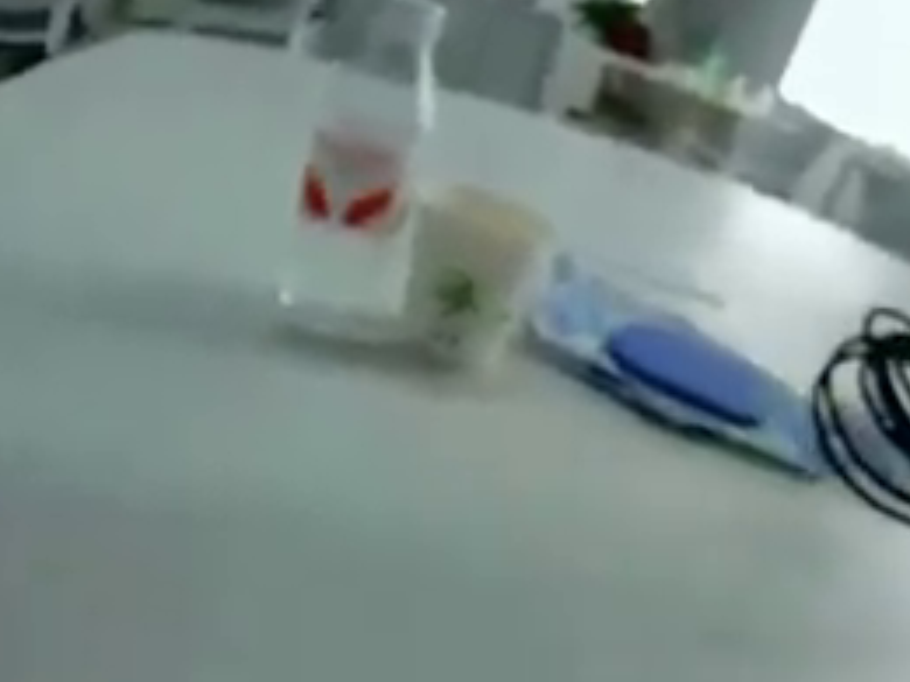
Query: Along whichever side is longest, how long is the paper cup?
1: 93 millimeters
2: 160 millimeters
3: 274 millimeters
4: 470 millimeters
Result: 1
Query: gripper aperture needed for the paper cup?
1: 64 millimeters
2: 188 millimeters
3: 37 millimeters
4: 110 millimeters
Result: 1
Query: Quick one: the paper cup or the blue disc, which is farther out from the camera?
1: the blue disc
2: the paper cup
Result: 1
Query: How far is it from the blue disc at (x=670, y=358) over to the paper cup at (x=481, y=246)?
1: 666 millimeters
2: 262 millimeters
3: 164 millimeters
4: 417 millimeters
Result: 3
